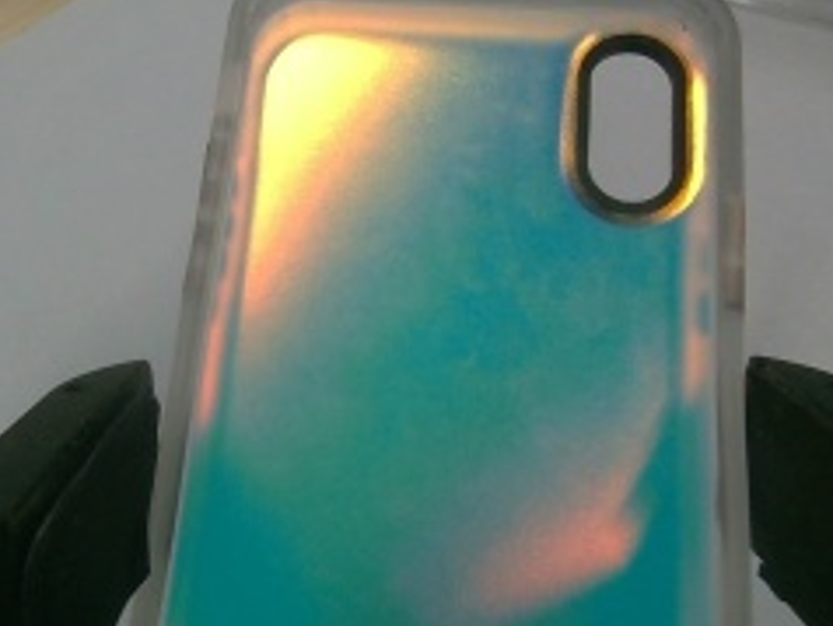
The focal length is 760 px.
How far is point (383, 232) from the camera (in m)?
0.094
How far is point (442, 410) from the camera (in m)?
0.088
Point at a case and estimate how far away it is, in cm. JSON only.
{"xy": [453, 424], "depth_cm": 8.8}
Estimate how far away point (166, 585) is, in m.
0.084
